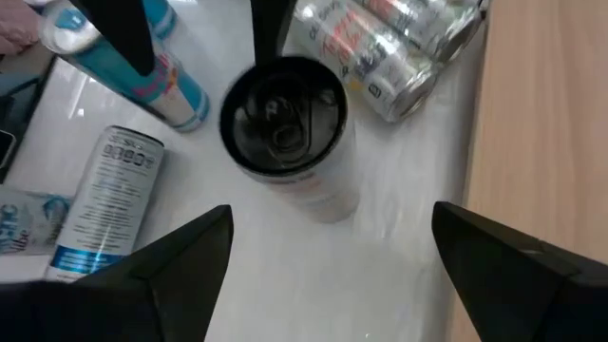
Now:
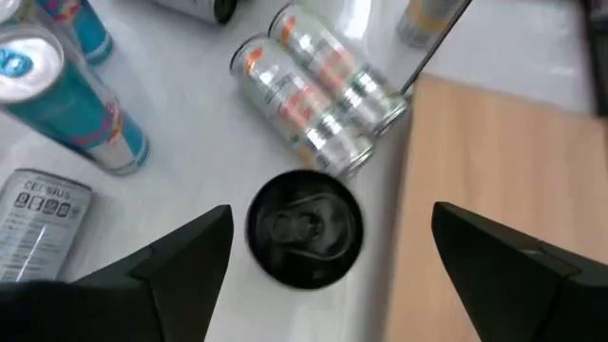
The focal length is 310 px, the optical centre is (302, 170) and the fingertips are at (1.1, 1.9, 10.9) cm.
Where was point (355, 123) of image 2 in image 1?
[414, 44]
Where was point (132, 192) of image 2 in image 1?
[198, 148]
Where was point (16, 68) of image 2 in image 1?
[75, 23]
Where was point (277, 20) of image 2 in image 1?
out of view
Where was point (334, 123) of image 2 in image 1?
[387, 43]
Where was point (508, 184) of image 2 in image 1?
out of view
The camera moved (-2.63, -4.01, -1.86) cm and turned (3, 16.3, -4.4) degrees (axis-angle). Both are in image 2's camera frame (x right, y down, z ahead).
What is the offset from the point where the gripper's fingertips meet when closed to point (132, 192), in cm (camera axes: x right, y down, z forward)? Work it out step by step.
Match in image 1: (198, 148)
Lens distortion: small
Without the rotation = (198, 148) rotated by (-3, -16.3, 4.4) degrees = (89, 149)
Shift in x = 89 − 132 = -43 px
Pixels from centre = 89 − 302 = -213 px
Depth = (focal length × move right − pixels from centre × move ahead) ÷ shift = (310 × (-2.63) − (-213) × (-1.86)) ÷ (-43) = (-815.3 − 396.18) ÷ (-43) = -1211.48 ÷ (-43) = 28.2 cm
Right of the camera = (x − centre x) × depth ÷ focal length = (132 − 302) × 28.2 ÷ 310 = -15.5 cm
Down from the camera = (y − centre y) × depth ÷ focal length = (192 − 170) × 28.2 ÷ 310 = 2.0 cm
Offset = (right, down, depth) − fingertips = (-15.5, 2.0, 28.2) − (1.1, 1.9, 10.9) = (-16.6, 0.1, 17.3) cm
If I closed now, would that point be between the fingertips? no
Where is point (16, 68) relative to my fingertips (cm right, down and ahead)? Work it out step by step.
Match in image 1: (75, 23)
Lens distortion: small
Without the rotation = (75, 23) rotated by (-3, -16.3, 4.4) degrees = (-74, -25)
Shift in y = -25 − 68 = -93 px
Pixels from centre = -25 − 170 = -195 px
Depth = (focal length × move down − pixels from centre × move ahead) ÷ shift = (310 × (-4.01) − (-195) × (-1.86)) ÷ (-93) = (-1243.1 − 362.7) ÷ (-93) = -1605.8 ÷ (-93) = 17.3 cm
Right of the camera ≈ -16.2 cm
Down from the camera ≈ -5.7 cm
Offset = (right, down, depth) − fingertips = (-16.2, -5.7, 17.3) − (1.1, 1.9, 10.9) = (-17.3, -7.6, 6.4) cm
If I closed now, would that point be between the fingertips? no
